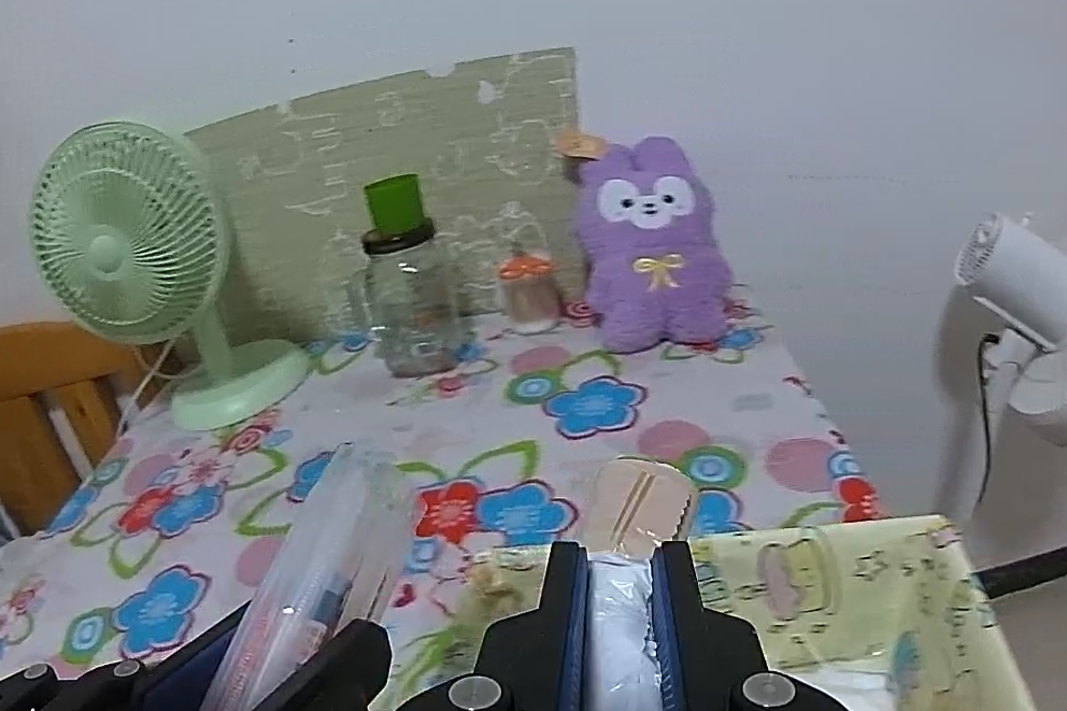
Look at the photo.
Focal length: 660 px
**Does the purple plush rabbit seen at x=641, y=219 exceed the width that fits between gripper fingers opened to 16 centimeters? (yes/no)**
no

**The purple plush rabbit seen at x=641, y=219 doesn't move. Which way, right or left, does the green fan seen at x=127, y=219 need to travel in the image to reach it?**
right

